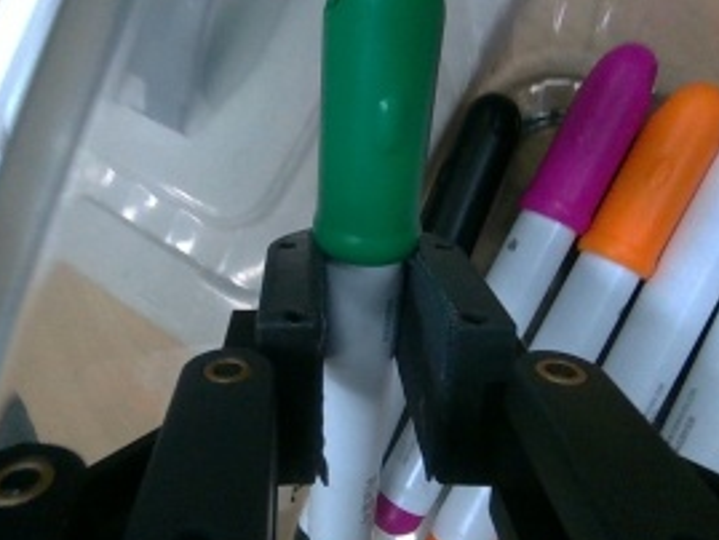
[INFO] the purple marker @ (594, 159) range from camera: 14.4 cm
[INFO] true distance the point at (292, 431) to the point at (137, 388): 13.4 cm
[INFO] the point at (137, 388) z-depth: 19.3 cm
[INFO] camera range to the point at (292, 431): 7.9 cm
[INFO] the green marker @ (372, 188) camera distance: 9.0 cm
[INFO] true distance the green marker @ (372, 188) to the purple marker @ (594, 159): 7.7 cm
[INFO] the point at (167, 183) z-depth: 19.1 cm
